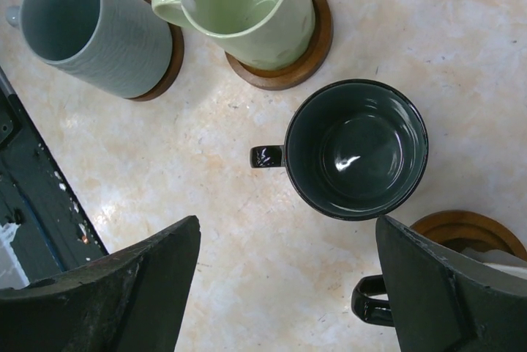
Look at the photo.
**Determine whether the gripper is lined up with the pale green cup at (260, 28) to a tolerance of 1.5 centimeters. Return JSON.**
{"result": false}

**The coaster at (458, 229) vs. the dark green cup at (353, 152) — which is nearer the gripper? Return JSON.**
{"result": "dark green cup"}

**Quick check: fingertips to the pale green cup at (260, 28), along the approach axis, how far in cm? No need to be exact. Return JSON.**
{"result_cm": 14}

